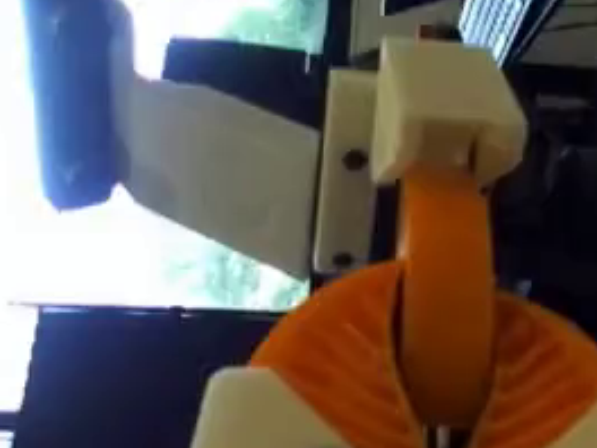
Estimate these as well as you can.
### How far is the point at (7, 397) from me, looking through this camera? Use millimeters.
About 2594mm from the camera.

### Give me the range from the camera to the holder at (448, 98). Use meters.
The holder at (448, 98) sits about 0.214m away.

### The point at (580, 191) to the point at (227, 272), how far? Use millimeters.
Just about 2359mm.

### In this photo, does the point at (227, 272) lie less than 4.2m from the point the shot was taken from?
Yep.

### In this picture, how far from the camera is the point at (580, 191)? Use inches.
That's 16.7in.

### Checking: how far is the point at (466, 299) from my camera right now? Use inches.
About 6.8in from the camera.

